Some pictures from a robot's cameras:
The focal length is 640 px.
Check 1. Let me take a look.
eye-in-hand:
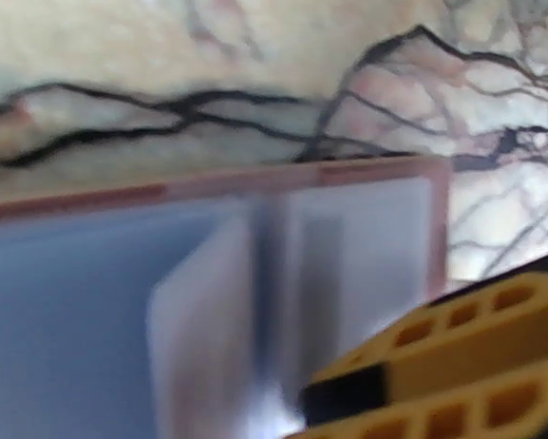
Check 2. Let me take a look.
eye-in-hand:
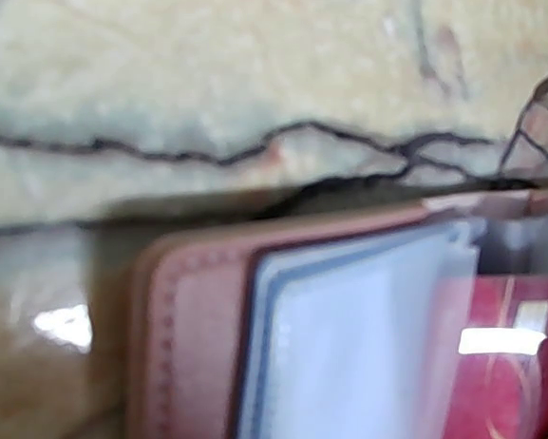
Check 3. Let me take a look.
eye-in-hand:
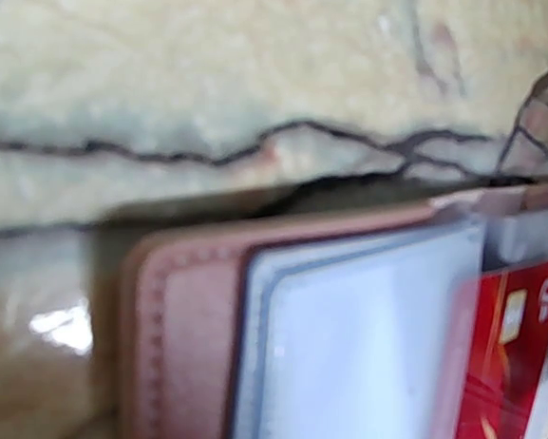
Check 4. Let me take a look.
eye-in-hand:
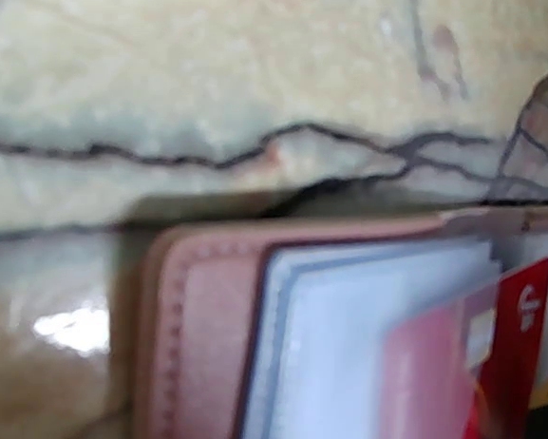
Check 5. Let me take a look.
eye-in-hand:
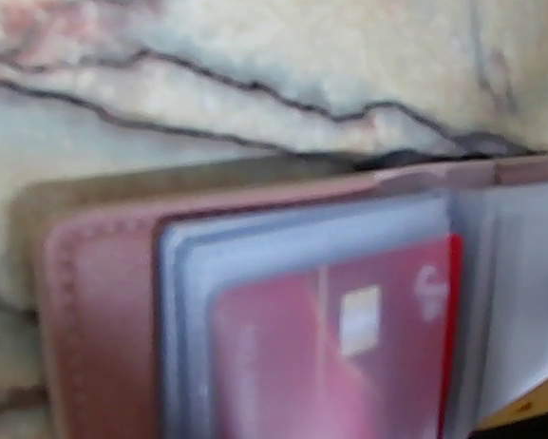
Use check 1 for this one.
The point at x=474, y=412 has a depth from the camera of 3.7 inches.
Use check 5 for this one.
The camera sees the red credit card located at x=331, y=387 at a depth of 3.9 inches.
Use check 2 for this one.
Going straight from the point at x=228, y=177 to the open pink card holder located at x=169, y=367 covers 1.0 inches.
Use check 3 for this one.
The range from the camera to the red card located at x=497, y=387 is 5.1 inches.
